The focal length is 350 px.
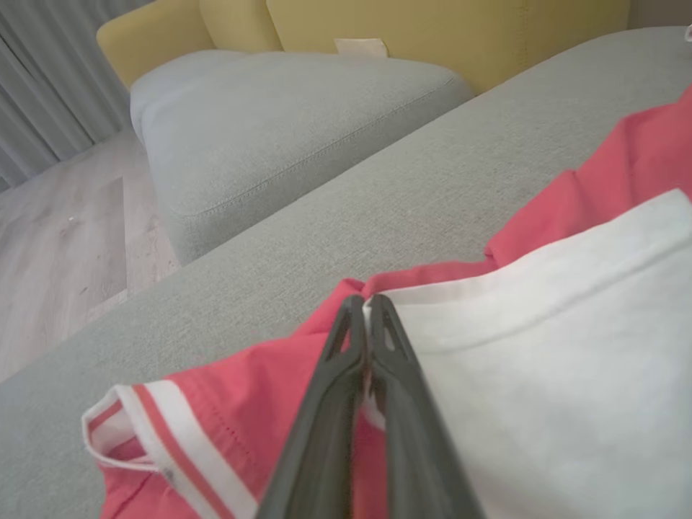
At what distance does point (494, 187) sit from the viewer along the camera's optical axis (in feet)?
0.775

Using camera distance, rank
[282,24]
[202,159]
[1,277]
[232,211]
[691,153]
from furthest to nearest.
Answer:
[1,277], [282,24], [202,159], [232,211], [691,153]

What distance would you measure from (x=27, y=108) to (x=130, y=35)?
4.284 feet

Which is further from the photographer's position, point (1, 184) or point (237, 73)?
point (1, 184)

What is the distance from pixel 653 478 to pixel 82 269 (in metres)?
1.569

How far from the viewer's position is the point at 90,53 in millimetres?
2792

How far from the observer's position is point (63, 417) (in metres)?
0.214

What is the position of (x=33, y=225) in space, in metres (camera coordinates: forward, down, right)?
(1.899, -0.181, -1.651)

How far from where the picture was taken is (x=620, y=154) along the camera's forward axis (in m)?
0.177

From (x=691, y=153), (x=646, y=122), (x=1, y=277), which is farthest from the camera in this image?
(x=1, y=277)

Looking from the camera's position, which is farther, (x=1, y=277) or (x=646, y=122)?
(x=1, y=277)

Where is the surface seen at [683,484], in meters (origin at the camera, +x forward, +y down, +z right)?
(0.075, 0.055, 0.082)

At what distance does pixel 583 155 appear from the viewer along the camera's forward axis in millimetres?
231

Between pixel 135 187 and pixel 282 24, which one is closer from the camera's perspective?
pixel 282 24

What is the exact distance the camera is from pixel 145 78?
1.992 metres

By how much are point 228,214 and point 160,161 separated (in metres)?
0.315

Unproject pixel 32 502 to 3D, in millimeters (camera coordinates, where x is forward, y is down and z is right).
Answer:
(174, 125, -162)

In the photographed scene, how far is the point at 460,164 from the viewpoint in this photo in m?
0.275

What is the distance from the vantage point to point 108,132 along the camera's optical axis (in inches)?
120.89

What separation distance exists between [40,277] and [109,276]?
0.426 metres

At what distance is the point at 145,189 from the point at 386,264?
1.819m

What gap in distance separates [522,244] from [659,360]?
7.3 cm

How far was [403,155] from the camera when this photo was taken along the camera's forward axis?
334mm
